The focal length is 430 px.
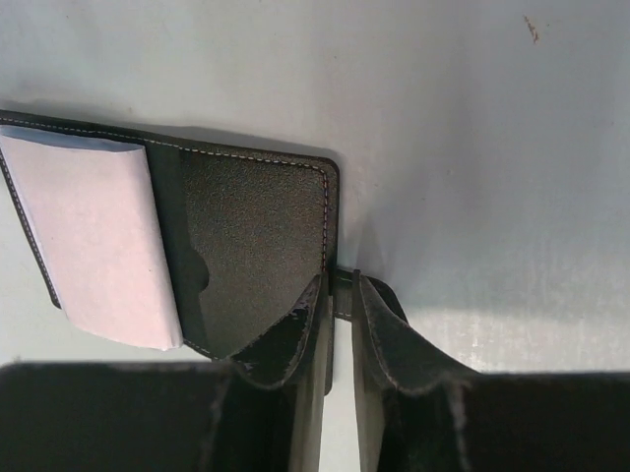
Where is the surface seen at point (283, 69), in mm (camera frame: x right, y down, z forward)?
(-9, -50, 127)

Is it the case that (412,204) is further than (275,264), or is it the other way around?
(275,264)

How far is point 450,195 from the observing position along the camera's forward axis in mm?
123

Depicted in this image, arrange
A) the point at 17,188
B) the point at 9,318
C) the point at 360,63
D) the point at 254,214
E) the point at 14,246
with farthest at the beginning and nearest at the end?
the point at 9,318 > the point at 14,246 > the point at 17,188 > the point at 254,214 > the point at 360,63

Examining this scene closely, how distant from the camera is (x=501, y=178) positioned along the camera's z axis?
0.377 feet

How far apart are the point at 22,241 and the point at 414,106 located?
0.218 metres

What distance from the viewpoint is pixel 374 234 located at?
0.460 feet

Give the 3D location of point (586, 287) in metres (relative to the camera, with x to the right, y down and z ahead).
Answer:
(0.080, 0.015, 0.119)

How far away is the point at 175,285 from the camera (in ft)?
0.617

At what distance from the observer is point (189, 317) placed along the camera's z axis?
19.4 cm

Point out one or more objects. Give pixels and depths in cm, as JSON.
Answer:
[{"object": "card holder", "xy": [258, 236], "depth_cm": 15.5}]

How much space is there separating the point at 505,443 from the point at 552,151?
0.098 m

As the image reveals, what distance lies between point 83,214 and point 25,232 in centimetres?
6.4

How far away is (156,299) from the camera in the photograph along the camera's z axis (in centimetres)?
18.7

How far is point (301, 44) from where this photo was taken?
122mm

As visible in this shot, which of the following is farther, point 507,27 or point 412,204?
point 412,204

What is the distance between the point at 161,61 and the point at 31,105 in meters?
0.074

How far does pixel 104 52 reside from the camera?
152 millimetres
